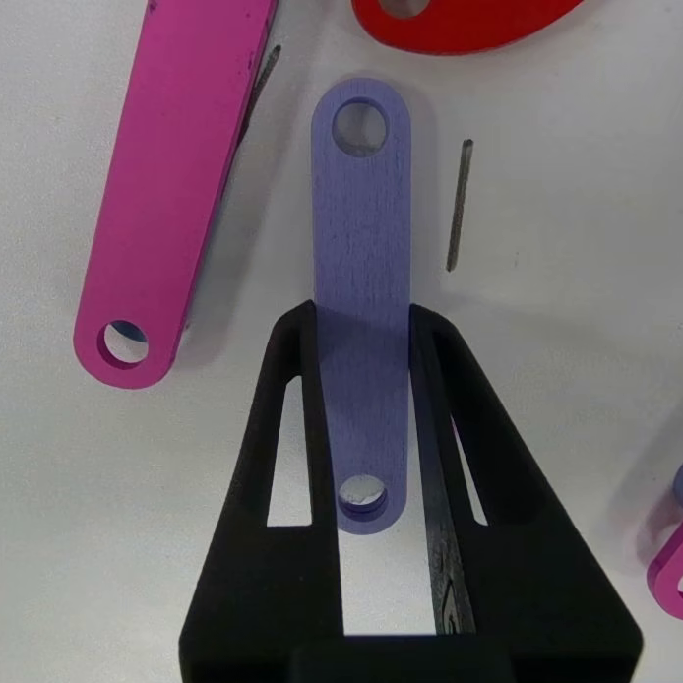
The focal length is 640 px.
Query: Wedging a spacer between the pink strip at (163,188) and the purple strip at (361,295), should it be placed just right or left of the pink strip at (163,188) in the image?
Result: right
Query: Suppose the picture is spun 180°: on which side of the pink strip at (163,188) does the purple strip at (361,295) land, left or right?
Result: left
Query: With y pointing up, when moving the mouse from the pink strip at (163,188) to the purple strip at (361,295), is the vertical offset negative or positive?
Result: negative
